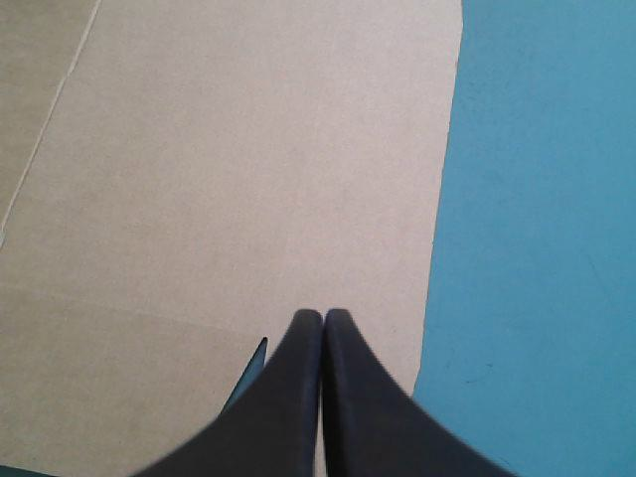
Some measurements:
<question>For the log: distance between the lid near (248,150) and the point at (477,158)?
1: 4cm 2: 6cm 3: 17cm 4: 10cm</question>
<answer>3</answer>
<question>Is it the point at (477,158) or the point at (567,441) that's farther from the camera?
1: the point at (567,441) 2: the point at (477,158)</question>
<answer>2</answer>
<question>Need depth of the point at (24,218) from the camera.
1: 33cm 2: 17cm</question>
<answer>1</answer>
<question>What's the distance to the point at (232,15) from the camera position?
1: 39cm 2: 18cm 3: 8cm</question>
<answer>1</answer>
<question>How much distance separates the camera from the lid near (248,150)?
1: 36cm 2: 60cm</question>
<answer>1</answer>
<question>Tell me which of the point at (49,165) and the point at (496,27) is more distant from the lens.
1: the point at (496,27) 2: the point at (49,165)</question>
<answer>1</answer>
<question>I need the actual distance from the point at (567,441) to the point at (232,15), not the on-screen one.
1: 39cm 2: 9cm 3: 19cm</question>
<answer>1</answer>
